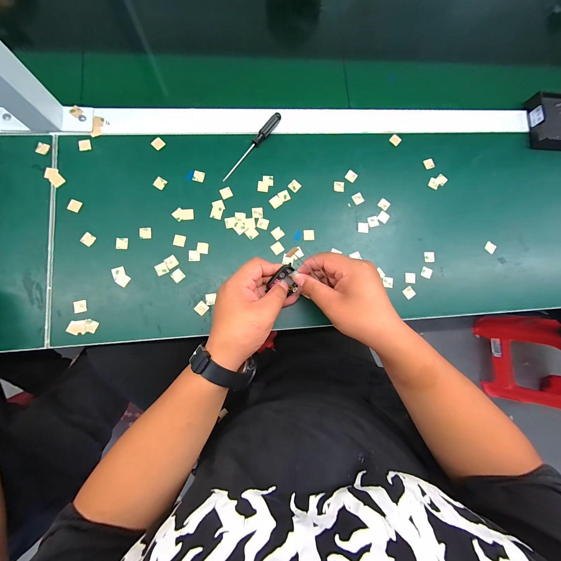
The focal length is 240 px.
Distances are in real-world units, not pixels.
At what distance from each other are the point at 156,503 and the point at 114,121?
0.49m

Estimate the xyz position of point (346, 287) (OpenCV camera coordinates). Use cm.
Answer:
(7.1, 0.8, 26.4)

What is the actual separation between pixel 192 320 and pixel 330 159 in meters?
0.32

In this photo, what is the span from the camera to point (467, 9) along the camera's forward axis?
1.34 meters

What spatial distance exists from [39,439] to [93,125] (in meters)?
0.55

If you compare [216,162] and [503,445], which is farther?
[216,162]

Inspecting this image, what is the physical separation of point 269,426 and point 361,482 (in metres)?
0.11

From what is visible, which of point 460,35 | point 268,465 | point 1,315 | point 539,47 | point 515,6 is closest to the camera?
point 268,465

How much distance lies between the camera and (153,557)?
0.19m

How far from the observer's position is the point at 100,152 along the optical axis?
1.166 ft

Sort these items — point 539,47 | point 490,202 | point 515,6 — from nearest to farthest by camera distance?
point 490,202 → point 539,47 → point 515,6

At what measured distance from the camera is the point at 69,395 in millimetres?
491

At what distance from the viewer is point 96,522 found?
0.782ft

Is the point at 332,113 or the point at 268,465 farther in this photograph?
the point at 332,113

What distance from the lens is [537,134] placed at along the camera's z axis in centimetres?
40.2

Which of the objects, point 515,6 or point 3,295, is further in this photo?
point 515,6

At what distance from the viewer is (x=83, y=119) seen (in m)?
0.35

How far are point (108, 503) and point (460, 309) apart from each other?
0.51 m

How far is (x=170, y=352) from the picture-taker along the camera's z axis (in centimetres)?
38.2

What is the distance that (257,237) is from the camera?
358 mm

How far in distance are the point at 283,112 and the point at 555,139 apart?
1.468 feet

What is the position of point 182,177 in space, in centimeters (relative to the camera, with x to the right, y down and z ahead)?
(-14.3, -15.0, 35.7)

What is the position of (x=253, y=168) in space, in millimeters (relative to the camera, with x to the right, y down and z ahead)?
(-41, -168, 366)
